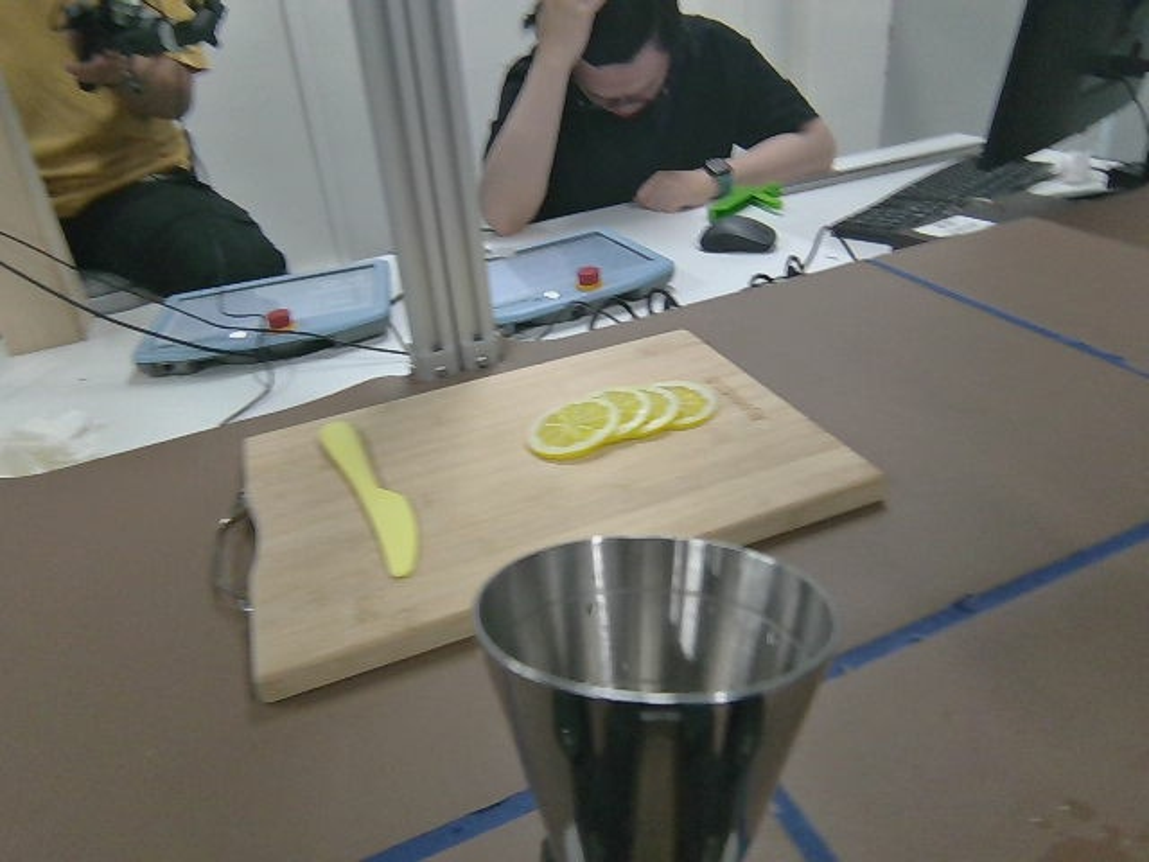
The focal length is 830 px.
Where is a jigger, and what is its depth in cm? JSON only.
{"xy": [656, 665], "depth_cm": 14.3}
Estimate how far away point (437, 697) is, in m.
0.355
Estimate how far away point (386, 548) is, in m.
0.411
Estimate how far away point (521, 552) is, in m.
0.408
